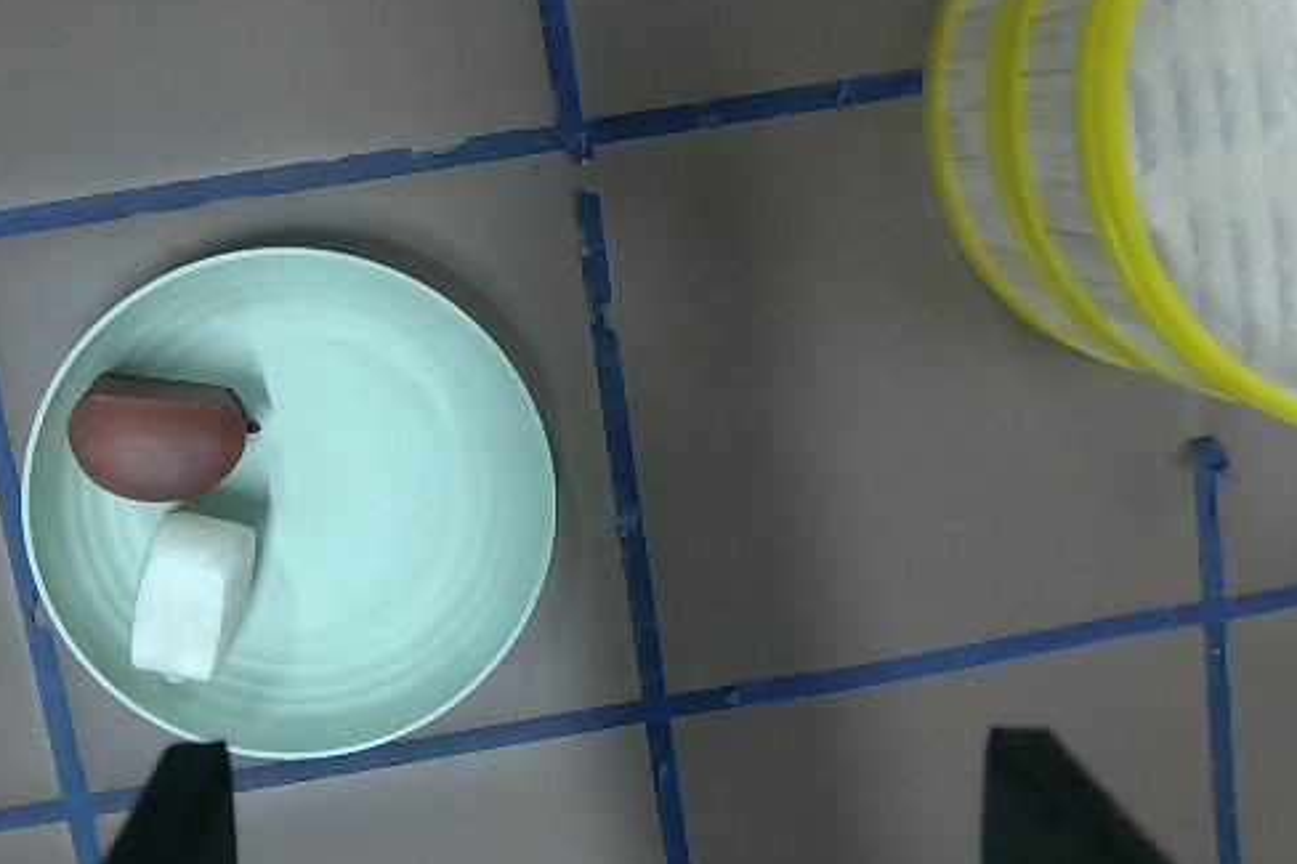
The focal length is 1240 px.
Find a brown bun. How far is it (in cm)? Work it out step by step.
Position in the image: (158, 439)
Endpoints: (67, 429), (243, 451)
Span in the image = √((243 - 67)² + (451 - 429)²) = 177 px
Physical span ≈ 6.3 cm
Distance from the camera = focal length × physical span / span in the image = 1240 × 6.3 / 177 = 44.1 cm
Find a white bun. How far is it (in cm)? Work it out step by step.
Position in the image: (195, 594)
Endpoints: (173, 682), (210, 519)
Span in the image = √((210 - 173)² + (682 - 519)²) = 167 px
Physical span ≈ 6.3 cm
Distance from the camera = focal length × physical span / span in the image = 1240 × 6.3 / 167 = 46.8 cm
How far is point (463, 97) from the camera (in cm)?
47.6
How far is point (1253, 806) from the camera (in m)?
0.562
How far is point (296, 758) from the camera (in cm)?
48.4
